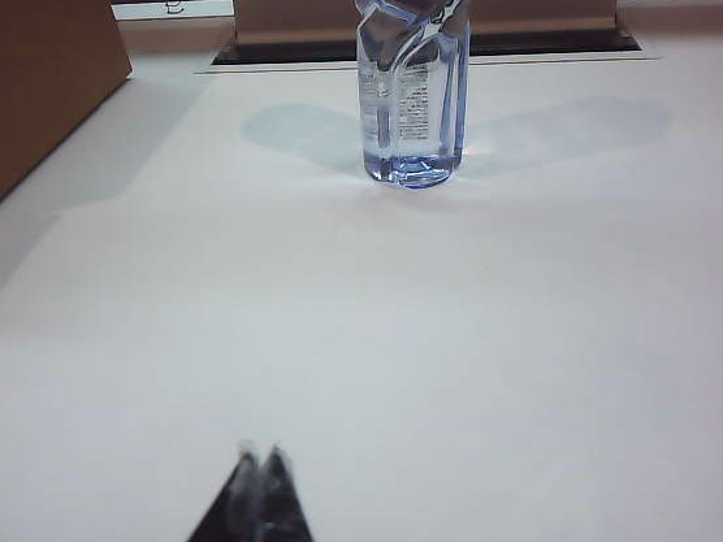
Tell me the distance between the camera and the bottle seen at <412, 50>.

31.2 cm

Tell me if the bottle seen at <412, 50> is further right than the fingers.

yes

